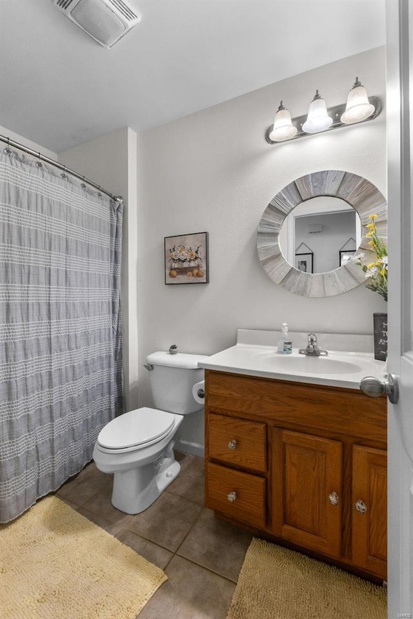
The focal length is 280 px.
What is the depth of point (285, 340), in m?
1.544
